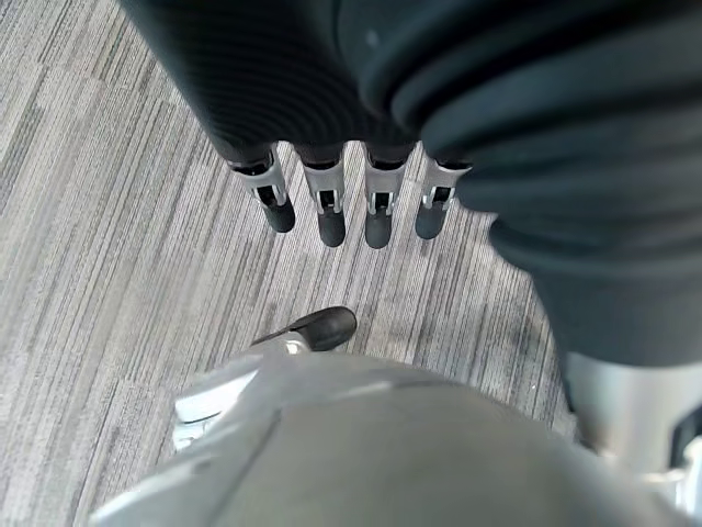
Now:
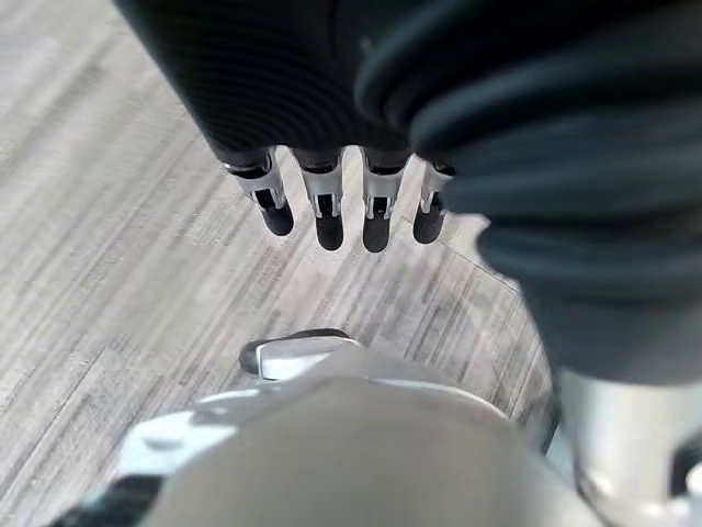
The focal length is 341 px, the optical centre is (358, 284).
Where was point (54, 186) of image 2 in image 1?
[26, 240]
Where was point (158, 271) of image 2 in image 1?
[146, 295]
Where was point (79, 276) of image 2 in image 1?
[75, 319]
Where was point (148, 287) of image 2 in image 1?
[141, 312]
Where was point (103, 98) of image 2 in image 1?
[43, 139]
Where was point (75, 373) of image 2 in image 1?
[99, 411]
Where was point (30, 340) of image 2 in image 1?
[50, 390]
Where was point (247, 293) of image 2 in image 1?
[238, 294]
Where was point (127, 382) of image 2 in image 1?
[149, 407]
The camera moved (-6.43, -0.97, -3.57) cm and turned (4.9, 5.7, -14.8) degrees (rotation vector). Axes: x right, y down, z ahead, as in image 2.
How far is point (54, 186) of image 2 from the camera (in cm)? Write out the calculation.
Same point in image 1: (26, 240)
Lens distortion: small
Corrected for the turn = (26, 240) rotated by (-4.9, -5.7, 14.8) degrees = (-18, 171)
Parallax in x = -18 - 54 = -72 px
Pixels from centre = -18 - 358 = -376 px
Depth = (focal length * move right - pixels from centre * move ahead) / parallax = (341 * (-6.43) - (-376) * (-3.57)) / (-72) = (-2192.63 - 1342.32) / (-72) = -3534.95 / (-72) = 49.1 cm
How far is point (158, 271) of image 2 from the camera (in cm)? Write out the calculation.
Same point in image 1: (146, 295)
Lens distortion: small
Corrected for the turn = (146, 295) rotated by (-4.9, -5.7, 14.8) degrees = (97, 263)
Parallax in x = 97 - 158 = -61 px
Pixels from centre = 97 - 358 = -261 px
Depth = (focal length * move right - pixels from centre * move ahead) / parallax = (341 * (-6.43) - (-261) * (-3.57)) / (-61) = (-2192.63 - 931.77) / (-61) = -3124.4 / (-61) = 51.2 cm
